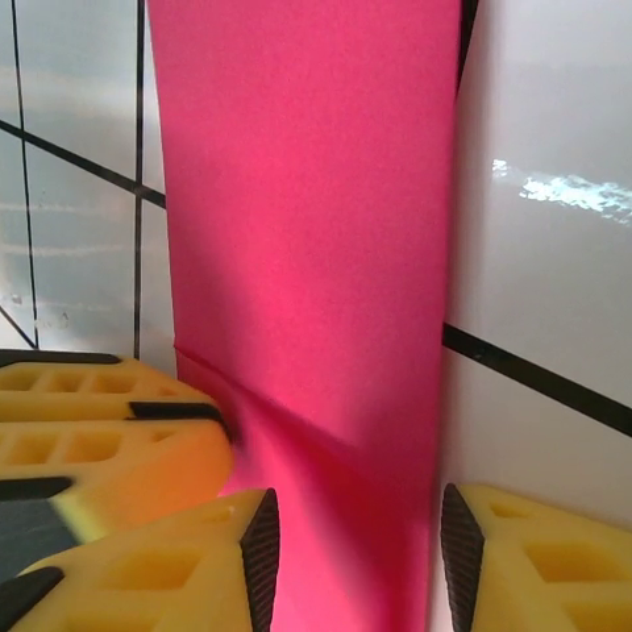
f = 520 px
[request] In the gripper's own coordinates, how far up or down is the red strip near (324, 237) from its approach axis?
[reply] The up/down move of the end effector in its own frame that lines it up with the red strip near (324, 237) is 0.042 m up.
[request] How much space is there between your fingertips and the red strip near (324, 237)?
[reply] The red strip near (324, 237) sits 0.052 m from the gripper's fingertips.
